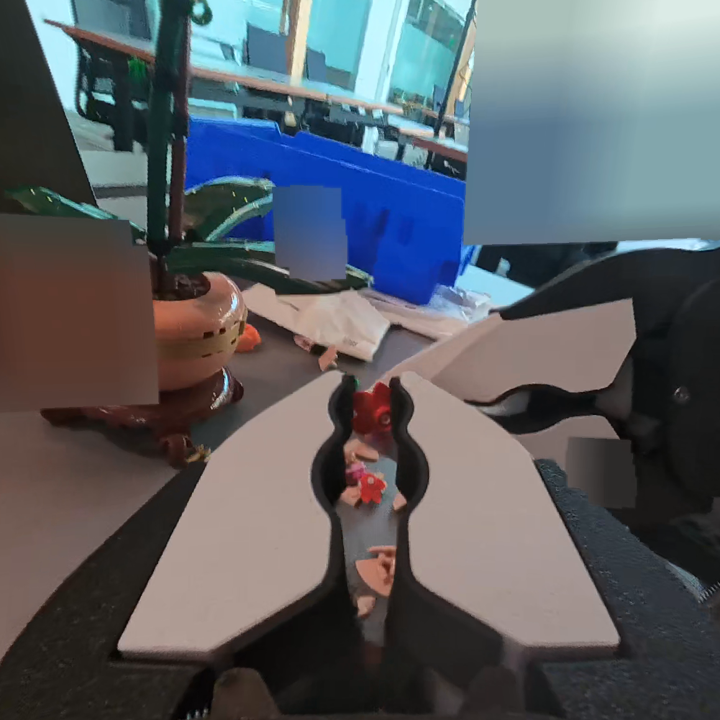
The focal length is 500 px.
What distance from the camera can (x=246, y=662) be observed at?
0.06 metres

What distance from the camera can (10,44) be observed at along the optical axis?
26.8cm

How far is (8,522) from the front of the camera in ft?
0.60

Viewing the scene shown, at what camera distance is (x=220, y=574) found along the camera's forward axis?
71 millimetres

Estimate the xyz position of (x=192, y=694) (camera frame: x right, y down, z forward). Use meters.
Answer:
(-0.020, 0.041, 0.056)

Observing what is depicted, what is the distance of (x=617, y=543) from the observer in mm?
73

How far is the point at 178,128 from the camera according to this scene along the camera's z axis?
0.21 meters

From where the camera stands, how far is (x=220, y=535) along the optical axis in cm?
7.7

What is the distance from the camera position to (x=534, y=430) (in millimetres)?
157

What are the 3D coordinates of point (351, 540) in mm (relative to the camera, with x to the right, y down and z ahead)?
(-4, 82, 214)

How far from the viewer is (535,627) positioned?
0.06 m

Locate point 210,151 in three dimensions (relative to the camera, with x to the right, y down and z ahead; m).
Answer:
(-0.139, -0.187, 0.495)
